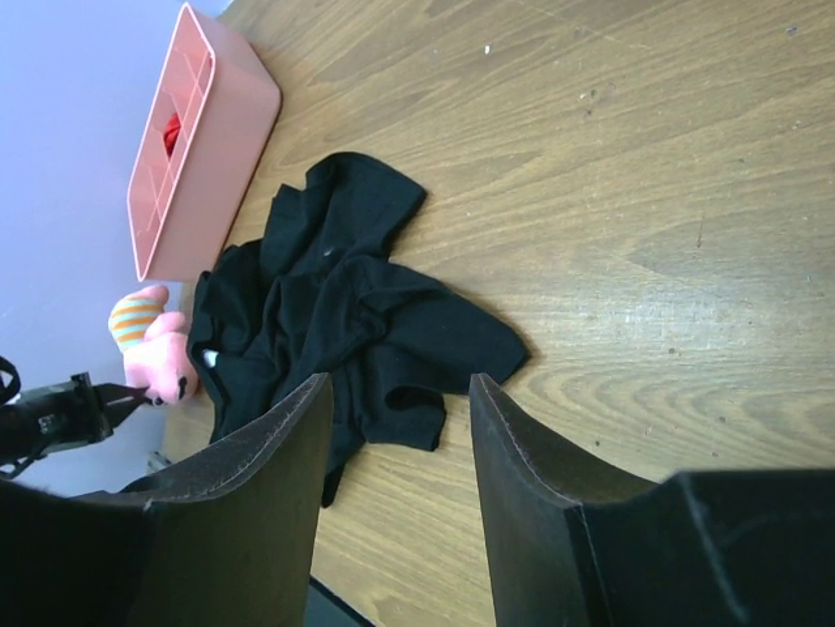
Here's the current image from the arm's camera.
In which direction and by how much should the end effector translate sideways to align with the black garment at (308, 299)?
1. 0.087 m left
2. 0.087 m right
1

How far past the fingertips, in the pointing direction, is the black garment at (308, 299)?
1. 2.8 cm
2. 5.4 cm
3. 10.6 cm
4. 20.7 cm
4

